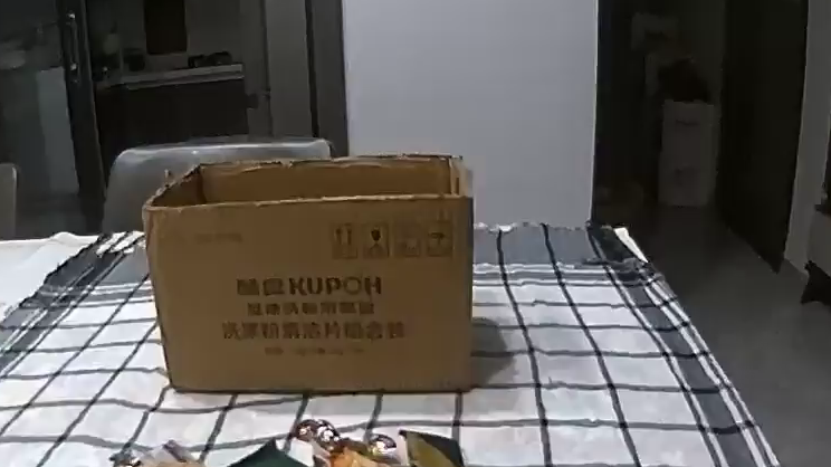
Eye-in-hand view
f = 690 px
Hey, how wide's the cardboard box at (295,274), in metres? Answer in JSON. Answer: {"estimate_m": 0.228}
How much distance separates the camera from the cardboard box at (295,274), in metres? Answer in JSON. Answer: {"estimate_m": 0.474}
